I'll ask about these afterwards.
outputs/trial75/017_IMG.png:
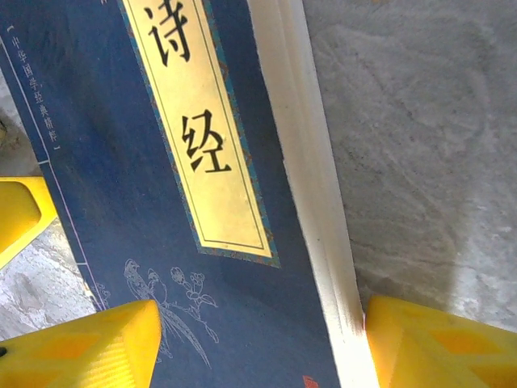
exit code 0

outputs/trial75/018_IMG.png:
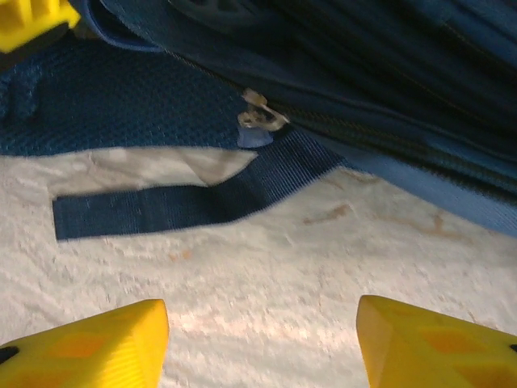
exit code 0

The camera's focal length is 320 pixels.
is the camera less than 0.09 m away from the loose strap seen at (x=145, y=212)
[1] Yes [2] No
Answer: [2]
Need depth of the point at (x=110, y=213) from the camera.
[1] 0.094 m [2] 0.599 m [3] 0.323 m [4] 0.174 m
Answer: [4]
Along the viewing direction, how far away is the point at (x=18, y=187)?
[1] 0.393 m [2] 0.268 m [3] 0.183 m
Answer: [3]
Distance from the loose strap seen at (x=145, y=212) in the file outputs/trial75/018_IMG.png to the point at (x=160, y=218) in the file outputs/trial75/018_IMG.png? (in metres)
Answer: 0.009 m
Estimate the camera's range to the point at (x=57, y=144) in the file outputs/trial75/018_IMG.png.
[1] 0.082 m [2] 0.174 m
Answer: [2]
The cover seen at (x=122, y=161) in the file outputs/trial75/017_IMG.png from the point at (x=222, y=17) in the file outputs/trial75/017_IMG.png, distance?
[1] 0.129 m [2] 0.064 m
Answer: [2]
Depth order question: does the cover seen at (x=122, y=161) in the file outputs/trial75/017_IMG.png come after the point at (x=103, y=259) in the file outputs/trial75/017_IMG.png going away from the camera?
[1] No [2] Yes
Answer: [1]
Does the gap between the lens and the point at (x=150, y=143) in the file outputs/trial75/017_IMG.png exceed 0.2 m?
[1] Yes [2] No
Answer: [2]
